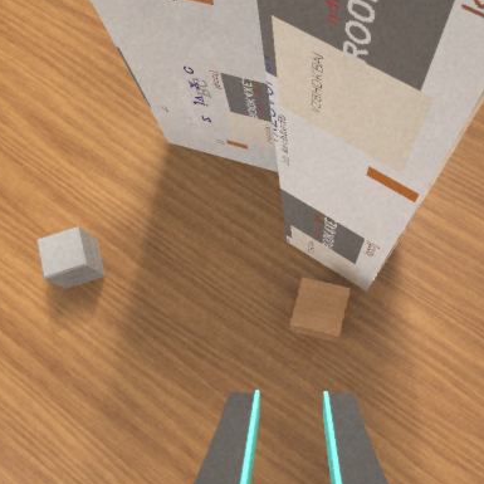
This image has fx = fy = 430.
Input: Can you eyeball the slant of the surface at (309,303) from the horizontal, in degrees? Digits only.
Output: 0
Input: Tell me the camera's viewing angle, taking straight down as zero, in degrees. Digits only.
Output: 21
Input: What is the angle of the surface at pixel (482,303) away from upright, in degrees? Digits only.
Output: 90
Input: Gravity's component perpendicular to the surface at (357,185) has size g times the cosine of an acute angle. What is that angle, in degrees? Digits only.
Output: 90
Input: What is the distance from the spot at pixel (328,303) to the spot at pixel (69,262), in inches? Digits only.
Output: 6.8
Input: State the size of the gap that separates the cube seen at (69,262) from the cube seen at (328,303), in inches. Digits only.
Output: 5.6
